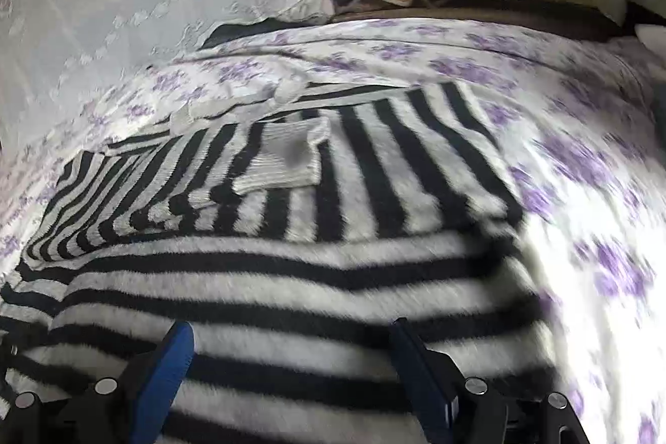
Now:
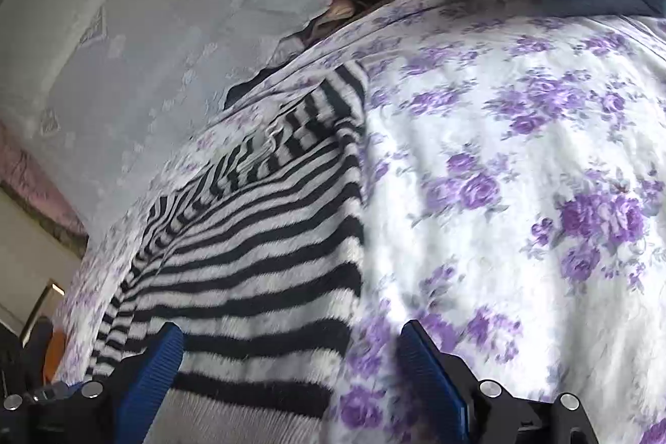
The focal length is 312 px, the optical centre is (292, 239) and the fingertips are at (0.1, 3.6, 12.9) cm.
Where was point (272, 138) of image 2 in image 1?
[317, 152]
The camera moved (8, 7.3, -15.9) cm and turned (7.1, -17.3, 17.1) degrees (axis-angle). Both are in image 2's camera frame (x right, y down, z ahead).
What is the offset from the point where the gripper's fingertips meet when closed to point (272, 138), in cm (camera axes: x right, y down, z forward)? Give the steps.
Match in image 1: (317, 152)
Lens distortion: small
Corrected for the turn = (317, 152) rotated by (-7.1, 17.3, -17.1) degrees = (391, 170)
Shift in x = 391 - 272 = 119 px
Pixels from centre = 391 - 292 = 99 px
Depth = (focal length * move right - pixels from centre * move ahead) / shift = (312 * 8 - 99 * (-15.9)) / 119 = (2496 - (-1574.1)) / 119 = 4070.1 / 119 = 34.2 cm
Right of the camera ≈ -2.3 cm
Down from the camera ≈ -11.5 cm
From the fingertips = (right, down, depth) - fingertips = (-2.3, -11.5, 34.2) - (0.1, 3.6, 12.9) = (-2.4, -15.1, 21.3) cm
Between the fingers? no
